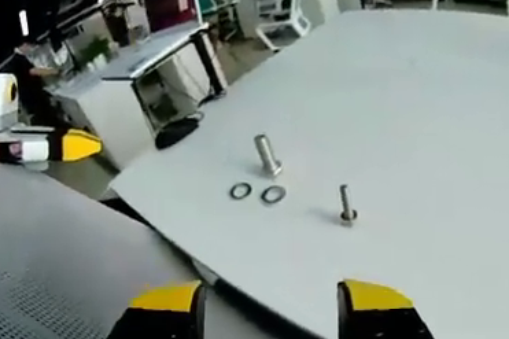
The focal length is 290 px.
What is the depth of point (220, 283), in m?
0.333
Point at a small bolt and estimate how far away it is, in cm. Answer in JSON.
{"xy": [349, 216], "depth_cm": 31.7}
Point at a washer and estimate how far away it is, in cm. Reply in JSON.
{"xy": [275, 192], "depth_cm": 40.7}
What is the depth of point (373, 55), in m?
0.680
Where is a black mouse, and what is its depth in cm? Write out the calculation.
Position in the image: (177, 128)
Edge pixels: (155, 141), (199, 119)
Size in pixels = √((199 - 155)² + (141 - 119)²) = 49 px
Real size ≈ 11.3 cm
Distance = focal length × real size / size in pixels = 290 × 11.3 / 49 = 66.9 cm
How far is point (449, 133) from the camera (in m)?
0.377
